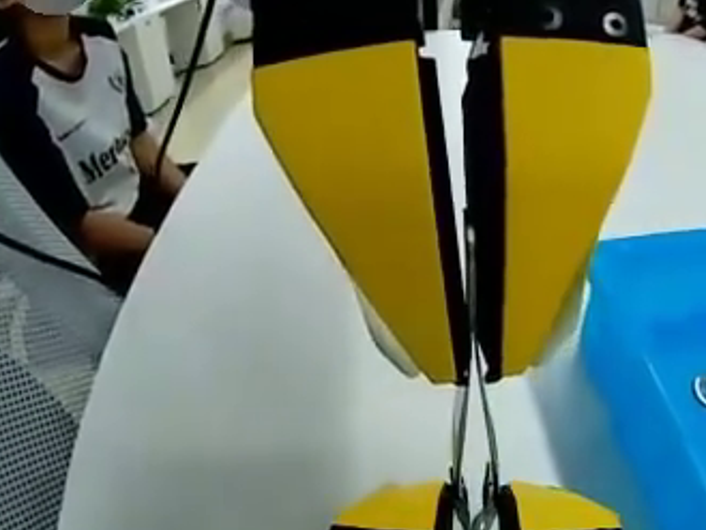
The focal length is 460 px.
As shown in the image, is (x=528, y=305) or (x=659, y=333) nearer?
(x=528, y=305)

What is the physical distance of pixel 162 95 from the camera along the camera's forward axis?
3.165m

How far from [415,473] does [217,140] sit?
37.2cm

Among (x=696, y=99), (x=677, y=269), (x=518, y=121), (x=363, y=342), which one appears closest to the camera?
(x=518, y=121)

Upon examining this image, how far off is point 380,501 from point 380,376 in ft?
0.340

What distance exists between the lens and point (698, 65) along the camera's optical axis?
0.494m

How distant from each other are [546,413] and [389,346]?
13.2 centimetres

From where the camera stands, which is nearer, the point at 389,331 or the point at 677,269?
the point at 389,331

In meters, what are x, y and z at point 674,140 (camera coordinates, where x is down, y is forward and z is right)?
(-0.116, 0.315, 0.274)

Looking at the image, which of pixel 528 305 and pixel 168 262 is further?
pixel 168 262

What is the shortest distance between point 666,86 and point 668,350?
0.422 metres

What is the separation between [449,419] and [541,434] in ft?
0.123

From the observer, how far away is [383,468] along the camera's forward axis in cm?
16.2

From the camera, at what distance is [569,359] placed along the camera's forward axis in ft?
0.593

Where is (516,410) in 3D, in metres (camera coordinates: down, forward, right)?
(0.060, 0.168, 0.064)

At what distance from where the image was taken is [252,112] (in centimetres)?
47.1

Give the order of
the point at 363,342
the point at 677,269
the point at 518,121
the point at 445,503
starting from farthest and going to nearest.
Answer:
the point at 363,342, the point at 677,269, the point at 445,503, the point at 518,121

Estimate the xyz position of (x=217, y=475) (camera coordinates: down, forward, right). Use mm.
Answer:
(84, 171, -61)

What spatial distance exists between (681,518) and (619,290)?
0.325ft

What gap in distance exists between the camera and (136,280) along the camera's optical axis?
11.09 inches

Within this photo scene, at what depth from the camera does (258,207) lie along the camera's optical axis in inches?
12.49

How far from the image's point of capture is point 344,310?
22.9 centimetres

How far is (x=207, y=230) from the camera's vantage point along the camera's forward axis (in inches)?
12.09
